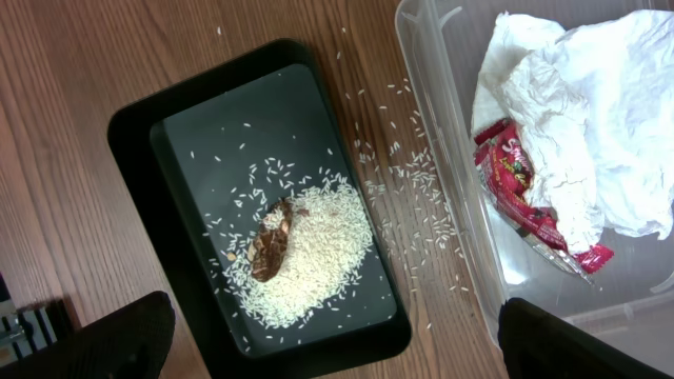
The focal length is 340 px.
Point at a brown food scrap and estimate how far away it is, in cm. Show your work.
Location: (270, 243)
Endpoints: (257, 236), (286, 245)
Size in the image = sqrt((286 - 257)**2 + (245 - 236)**2) = 30 px
Actual size ~ 2.7 cm
Distance from the camera = focal length * actual size / size in the image = 340 * 2.7 / 30 = 30.6 cm
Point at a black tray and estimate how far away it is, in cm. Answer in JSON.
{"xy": [263, 91], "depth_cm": 29.6}
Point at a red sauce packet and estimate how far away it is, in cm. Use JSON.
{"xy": [501, 161], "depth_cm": 26.2}
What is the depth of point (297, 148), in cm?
30.2
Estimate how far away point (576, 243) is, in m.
0.245
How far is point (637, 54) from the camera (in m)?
0.247
